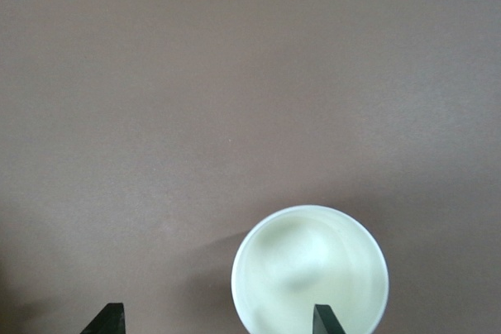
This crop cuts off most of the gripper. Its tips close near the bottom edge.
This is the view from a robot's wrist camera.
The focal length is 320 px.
Question: what move, relative to the hand itself, reaches the white cup seen at (307, 255)
Round it. Write numbers in words.
Answer: Right: six centimetres, up: two centimetres, forward: six centimetres

